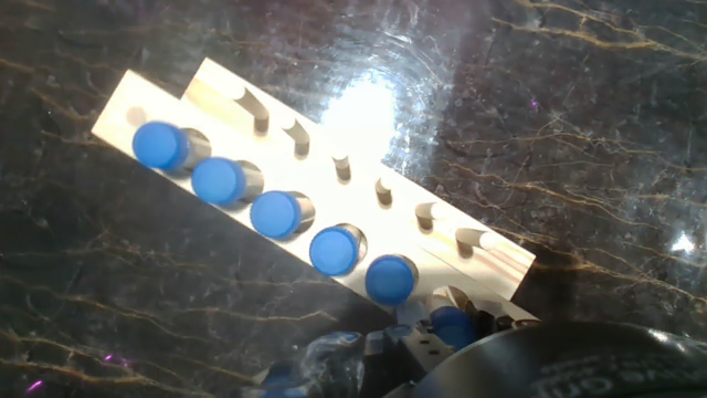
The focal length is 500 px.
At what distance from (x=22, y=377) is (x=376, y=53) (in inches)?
12.10

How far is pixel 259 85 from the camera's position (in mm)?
320

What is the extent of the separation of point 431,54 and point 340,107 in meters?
0.07

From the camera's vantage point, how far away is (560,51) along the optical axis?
32.0 cm

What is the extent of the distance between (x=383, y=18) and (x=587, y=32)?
0.13 meters

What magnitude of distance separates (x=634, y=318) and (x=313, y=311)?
0.20 m

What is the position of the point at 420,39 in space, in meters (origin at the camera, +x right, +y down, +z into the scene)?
(0.038, -0.104, 0.320)

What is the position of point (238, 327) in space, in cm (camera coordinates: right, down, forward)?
(-7.9, 8.0, 32.1)

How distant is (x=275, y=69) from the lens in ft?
1.05

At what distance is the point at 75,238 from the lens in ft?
1.05

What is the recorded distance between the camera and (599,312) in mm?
320

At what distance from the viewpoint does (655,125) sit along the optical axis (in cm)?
31.9

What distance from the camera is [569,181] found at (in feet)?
1.05

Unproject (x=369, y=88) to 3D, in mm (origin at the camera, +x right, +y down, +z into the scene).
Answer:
(6, -72, 320)

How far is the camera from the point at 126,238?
0.32 m

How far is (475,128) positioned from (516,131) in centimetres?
2.6

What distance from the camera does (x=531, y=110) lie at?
1.049 ft

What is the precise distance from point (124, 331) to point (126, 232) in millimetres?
63
